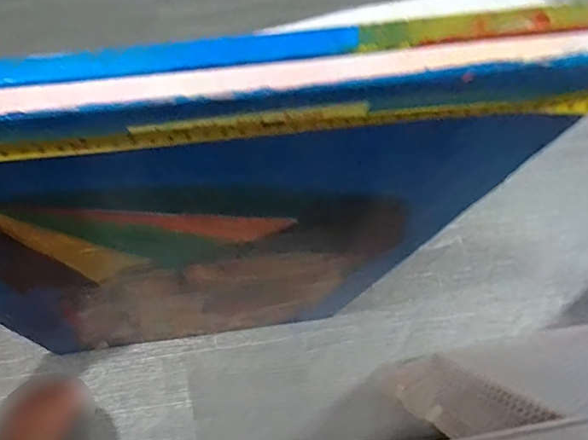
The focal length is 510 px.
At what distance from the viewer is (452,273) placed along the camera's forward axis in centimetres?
99.6

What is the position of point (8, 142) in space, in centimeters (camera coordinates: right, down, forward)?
(-14.9, -4.1, 24.7)

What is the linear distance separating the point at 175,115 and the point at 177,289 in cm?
34.6

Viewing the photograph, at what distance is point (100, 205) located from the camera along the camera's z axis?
1.090 ft

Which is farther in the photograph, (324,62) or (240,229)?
(240,229)

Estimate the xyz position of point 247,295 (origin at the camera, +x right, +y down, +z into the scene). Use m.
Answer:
(-0.064, 0.100, 0.660)

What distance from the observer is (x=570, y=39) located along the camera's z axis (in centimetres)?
29.6

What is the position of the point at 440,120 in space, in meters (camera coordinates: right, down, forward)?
(0.081, -0.056, 0.322)

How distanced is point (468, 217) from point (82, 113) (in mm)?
899

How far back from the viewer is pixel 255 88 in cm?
26.1

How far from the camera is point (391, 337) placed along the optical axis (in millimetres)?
931

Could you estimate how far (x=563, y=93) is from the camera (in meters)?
0.321

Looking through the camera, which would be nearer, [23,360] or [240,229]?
[240,229]

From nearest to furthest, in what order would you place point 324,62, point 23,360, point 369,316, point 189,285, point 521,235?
1. point 324,62
2. point 189,285
3. point 23,360
4. point 369,316
5. point 521,235

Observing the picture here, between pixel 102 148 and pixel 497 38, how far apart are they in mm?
213

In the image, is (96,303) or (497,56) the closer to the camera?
(497,56)

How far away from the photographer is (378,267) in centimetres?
61.9

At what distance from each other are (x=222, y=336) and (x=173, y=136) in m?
0.654

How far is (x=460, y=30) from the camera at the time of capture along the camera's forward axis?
11.32 inches

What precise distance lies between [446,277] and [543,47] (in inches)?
29.16

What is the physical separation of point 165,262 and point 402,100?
0.924 ft

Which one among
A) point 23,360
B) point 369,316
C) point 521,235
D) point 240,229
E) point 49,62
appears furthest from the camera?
point 521,235

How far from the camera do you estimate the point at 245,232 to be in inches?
16.94
